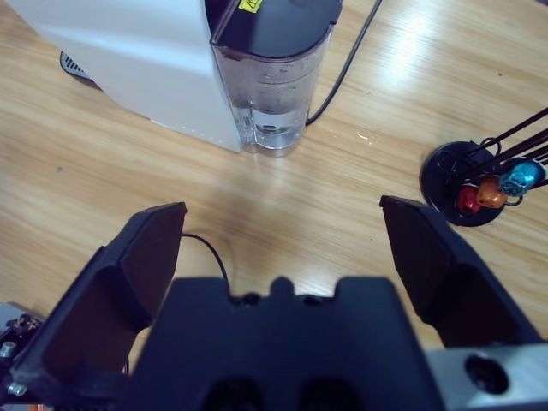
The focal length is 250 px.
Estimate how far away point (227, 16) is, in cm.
16.4
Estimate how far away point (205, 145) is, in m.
0.329
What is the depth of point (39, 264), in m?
0.299
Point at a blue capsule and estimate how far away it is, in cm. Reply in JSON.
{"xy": [515, 183], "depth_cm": 22.2}
